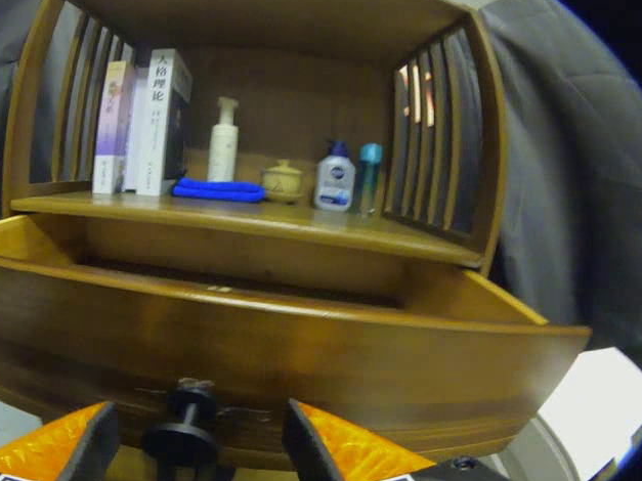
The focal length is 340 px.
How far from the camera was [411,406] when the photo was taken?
0.15 m

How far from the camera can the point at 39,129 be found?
62.9 centimetres

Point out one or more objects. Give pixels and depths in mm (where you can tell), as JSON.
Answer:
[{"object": "small yellowish lidded jar", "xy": [284, 181], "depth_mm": 553}, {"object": "curved-front brown wooden drawer", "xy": [241, 346], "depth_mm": 131}, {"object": "folded blue cloth", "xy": [217, 190], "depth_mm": 470}, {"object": "slim teal bottle", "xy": [371, 176], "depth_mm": 580}, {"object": "white pump bottle", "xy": [222, 140], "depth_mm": 513}, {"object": "wooden cabinet", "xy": [260, 9]}]

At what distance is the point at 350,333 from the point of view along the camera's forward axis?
137mm

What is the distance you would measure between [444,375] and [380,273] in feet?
1.08

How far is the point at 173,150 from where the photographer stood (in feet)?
1.56

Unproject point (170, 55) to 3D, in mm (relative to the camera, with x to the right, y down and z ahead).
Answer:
(-188, -325, 392)

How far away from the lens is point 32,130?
0.885 feet

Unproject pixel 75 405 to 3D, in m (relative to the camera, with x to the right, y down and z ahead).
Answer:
(-0.127, 0.104, 0.124)

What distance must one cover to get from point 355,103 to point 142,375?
0.67 meters

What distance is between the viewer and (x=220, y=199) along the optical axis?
0.47 m

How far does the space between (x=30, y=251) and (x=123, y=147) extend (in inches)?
9.18

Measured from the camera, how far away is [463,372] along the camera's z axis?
15.5 centimetres

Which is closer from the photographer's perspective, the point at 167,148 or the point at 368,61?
the point at 167,148

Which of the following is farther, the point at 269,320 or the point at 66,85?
the point at 66,85

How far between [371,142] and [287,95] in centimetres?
19.4

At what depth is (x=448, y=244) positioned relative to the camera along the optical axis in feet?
1.26
